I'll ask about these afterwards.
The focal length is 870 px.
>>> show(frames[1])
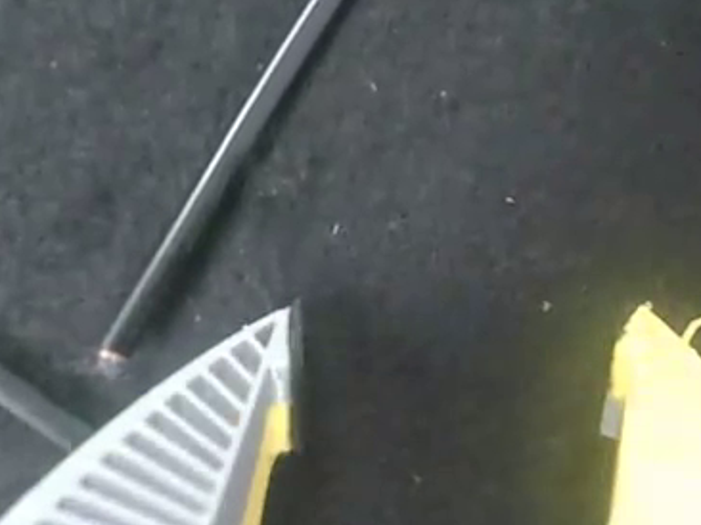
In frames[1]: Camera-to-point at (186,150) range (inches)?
Around 5.0 inches
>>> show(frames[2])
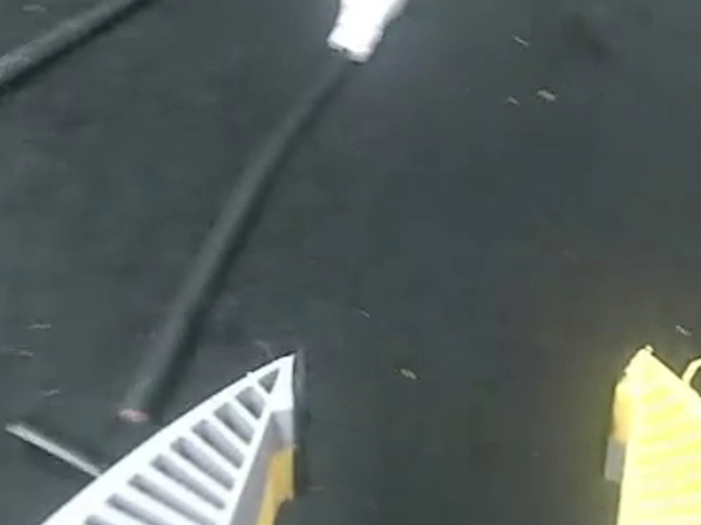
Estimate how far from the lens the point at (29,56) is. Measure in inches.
Around 9.5 inches
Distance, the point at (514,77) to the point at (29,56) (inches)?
Around 5.7 inches
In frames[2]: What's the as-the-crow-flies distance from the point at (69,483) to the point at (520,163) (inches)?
Around 5.9 inches
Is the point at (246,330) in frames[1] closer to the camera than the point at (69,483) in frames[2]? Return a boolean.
True
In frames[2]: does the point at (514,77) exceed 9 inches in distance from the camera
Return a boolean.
True
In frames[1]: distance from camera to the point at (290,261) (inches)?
Around 5.1 inches
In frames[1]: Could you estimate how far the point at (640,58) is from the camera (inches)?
Around 5.5 inches
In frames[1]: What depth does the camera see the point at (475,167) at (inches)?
Around 5.3 inches
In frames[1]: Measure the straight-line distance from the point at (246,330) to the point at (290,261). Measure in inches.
Around 0.6 inches
